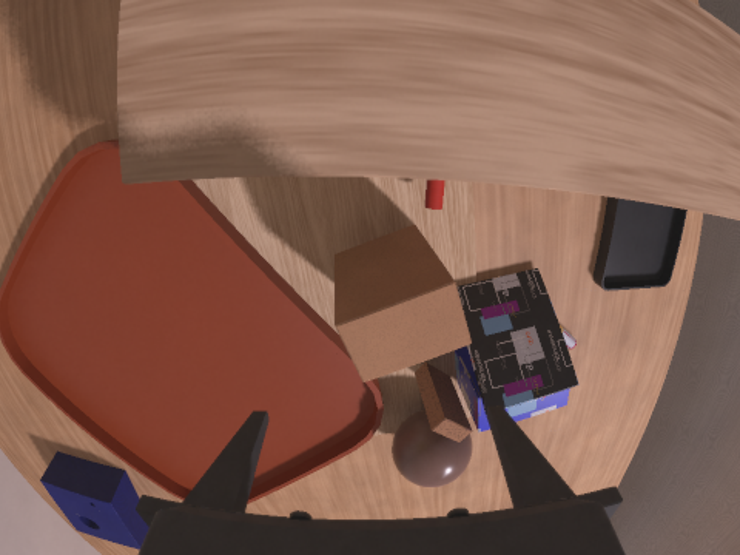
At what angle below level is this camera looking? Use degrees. 66 degrees
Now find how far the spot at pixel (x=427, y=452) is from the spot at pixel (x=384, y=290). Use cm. 15.1 centimetres
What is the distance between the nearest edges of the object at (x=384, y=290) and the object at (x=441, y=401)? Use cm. 7.3 centimetres
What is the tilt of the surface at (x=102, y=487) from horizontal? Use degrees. 90 degrees
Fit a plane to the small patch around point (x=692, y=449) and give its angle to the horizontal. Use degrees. 90 degrees
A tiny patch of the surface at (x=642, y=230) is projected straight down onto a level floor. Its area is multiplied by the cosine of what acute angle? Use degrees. 0 degrees
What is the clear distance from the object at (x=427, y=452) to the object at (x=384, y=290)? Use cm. 10.4 centimetres
